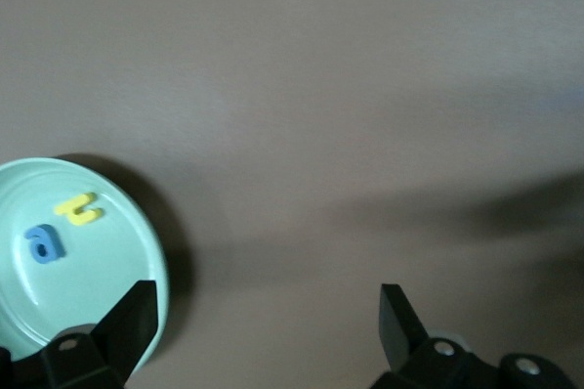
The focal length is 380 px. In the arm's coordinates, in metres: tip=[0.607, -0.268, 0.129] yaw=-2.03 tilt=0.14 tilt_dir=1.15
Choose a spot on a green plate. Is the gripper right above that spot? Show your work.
Green plate: at (32, 296)
Going straight down, the gripper lands at: (303, 222)
Offset right in the picture ≈ -0.246 m
Offset up in the picture ≈ -0.074 m
Picture right, in the arm's axes = (cos(yaw), sin(yaw)) = (cos(-2.03), sin(-2.03)) = (-0.443, -0.896)
Picture up, in the arm's axes = (-sin(yaw), cos(yaw)) = (0.896, -0.443)
Move = offset right × picture right + offset up × picture up = -0.246 × (-0.443, -0.896) + (-0.074) × (0.896, -0.443) = (0.043, 0.253) m
Target = tip + move = (0.607, -0.268) + (0.043, 0.253) = (0.650, -0.015) m
Distance to move = √(0.043² + 0.253²) = 0.257 m
Lined up (within 0.02 m)? 0.257 ≥ 0.02, so no
